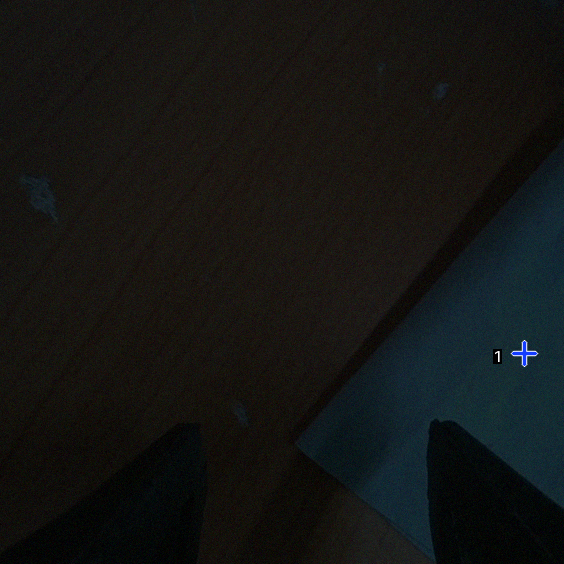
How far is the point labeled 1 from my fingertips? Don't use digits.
Seven centimetres

